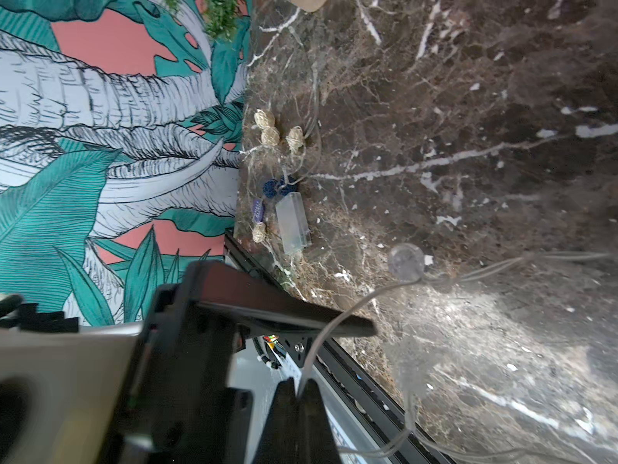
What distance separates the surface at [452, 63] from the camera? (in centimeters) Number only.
21.8
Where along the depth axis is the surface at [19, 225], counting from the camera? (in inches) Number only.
17.6
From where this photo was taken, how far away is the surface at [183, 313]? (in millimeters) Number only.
110
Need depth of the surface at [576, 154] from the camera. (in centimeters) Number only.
16.3
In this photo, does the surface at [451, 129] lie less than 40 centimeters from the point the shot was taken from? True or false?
True
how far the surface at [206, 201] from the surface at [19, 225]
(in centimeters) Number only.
33.8
